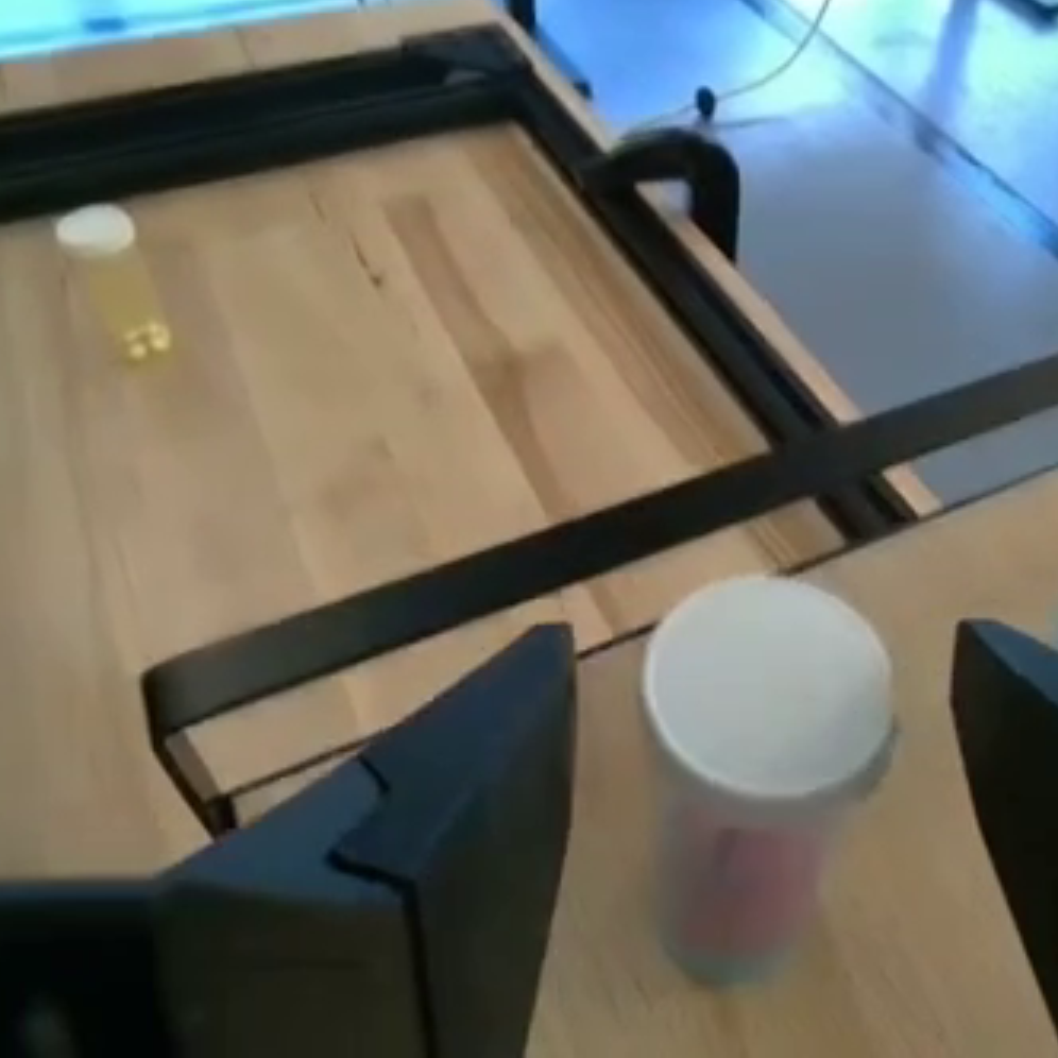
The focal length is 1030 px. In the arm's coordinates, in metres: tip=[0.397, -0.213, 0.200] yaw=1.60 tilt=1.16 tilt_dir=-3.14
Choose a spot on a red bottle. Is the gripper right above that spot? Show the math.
Red bottle: at (756, 756)
Spot straight below the gripper: (783, 661)
Error right in the image ~ -0.003 m
Error up in the image ~ -0.011 m
Image right, in the arm's axes = (cos(yaw), sin(yaw)) = (cos(1.60), sin(1.60)) = (-0.029, 1.000)
Image up, in the arm's axes = (-sin(yaw), cos(yaw)) = (-1.000, -0.029)
Move = error right * image right + error up * image up = -0.003 * (-0.029, 1.000) + (-0.011) * (-1.000, -0.029) = (0.011, -0.003) m
Goal = tip + move = (0.397, -0.213) + (0.011, -0.003) = (0.408, -0.216) m
Length of the move = sqrt(0.011**2 + (-0.003)**2) = 0.011 m
Lined up (within 0.02 m)? 0.011 < 0.02, so yes
